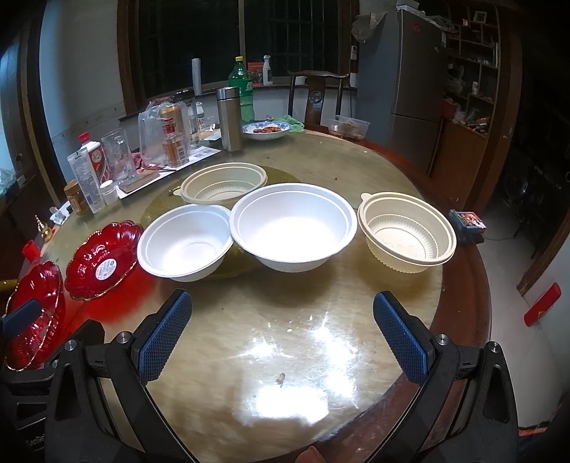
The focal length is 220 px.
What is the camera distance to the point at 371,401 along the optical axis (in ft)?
0.545

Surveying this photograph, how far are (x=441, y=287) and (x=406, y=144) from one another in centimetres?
146.5

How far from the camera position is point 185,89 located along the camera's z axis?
1.296 metres

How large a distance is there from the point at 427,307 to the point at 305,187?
0.813ft

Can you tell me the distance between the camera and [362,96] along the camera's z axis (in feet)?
4.682

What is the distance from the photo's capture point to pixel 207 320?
0.807 feet

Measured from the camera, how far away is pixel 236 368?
20.2 cm

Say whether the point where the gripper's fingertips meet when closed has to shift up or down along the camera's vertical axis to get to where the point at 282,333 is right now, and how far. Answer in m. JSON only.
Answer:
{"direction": "down", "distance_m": 0.080}

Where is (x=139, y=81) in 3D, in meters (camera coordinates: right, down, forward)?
(-1.079, -1.147, 1.095)

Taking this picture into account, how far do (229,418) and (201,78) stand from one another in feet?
6.060

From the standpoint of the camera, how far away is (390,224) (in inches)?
12.47

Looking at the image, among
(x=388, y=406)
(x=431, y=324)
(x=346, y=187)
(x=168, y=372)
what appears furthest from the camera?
(x=346, y=187)

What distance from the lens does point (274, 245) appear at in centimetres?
29.1

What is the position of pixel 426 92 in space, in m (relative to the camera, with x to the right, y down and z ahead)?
(1.024, -1.001, 1.065)

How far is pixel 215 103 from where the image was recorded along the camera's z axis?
4.524 feet

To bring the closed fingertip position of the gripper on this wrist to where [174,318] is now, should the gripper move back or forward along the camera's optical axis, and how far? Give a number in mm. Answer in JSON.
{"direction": "back", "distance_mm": 43}

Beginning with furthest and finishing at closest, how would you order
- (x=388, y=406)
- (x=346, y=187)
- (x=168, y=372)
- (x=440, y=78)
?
1. (x=440, y=78)
2. (x=346, y=187)
3. (x=168, y=372)
4. (x=388, y=406)

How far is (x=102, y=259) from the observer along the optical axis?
270 millimetres

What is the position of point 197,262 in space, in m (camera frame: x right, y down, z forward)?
(-0.112, 0.039, 0.274)

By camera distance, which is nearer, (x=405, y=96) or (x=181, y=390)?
(x=181, y=390)

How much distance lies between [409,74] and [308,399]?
164.9 centimetres

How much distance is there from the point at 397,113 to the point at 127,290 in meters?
1.616

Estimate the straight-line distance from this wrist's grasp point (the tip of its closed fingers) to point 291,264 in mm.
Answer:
83

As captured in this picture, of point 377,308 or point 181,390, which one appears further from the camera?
point 181,390

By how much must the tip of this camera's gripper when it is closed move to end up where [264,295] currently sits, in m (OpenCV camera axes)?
(-0.024, 0.044, 0.146)

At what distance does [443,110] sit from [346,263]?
5.957 feet

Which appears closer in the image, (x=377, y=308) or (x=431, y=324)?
(x=377, y=308)
